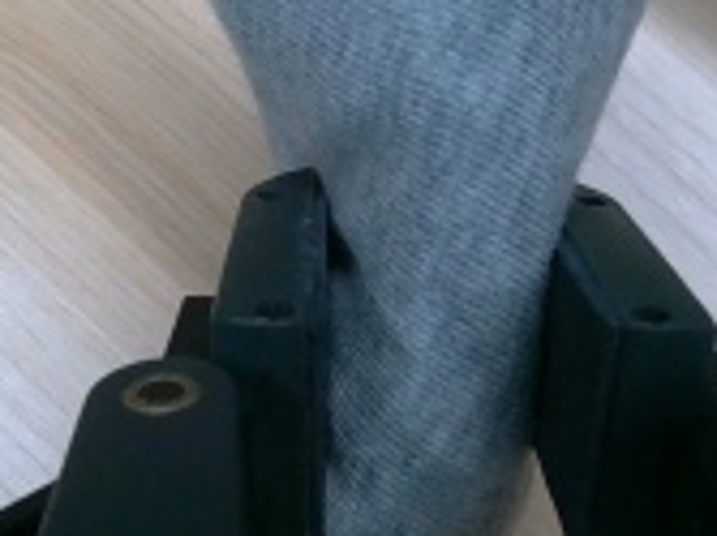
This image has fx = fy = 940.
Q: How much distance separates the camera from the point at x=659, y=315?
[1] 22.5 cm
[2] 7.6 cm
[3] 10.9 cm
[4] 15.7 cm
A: [2]
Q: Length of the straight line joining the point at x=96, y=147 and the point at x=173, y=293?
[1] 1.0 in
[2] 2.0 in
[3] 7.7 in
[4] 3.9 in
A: [1]
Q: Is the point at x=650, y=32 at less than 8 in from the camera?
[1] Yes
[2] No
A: [1]
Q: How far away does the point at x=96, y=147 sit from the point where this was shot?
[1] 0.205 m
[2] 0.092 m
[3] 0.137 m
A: [3]
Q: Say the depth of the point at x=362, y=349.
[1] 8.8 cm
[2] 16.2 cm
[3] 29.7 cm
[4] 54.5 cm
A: [1]
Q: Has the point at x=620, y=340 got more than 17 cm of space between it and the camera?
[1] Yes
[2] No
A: [2]
